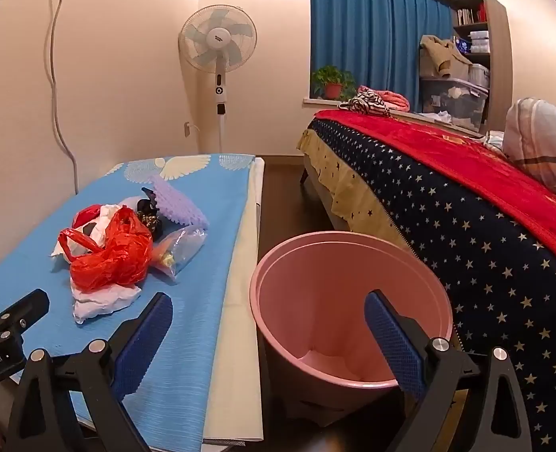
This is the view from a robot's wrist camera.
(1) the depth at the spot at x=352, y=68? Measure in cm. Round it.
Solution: Maybe 193 cm.
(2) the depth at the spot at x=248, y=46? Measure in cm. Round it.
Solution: Maybe 111 cm.
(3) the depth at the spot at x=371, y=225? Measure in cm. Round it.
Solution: Maybe 47 cm.
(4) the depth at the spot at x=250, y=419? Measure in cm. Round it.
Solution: Maybe 13 cm.
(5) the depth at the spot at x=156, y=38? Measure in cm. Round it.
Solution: Maybe 75 cm.
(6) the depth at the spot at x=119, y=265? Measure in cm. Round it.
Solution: Maybe 21 cm.
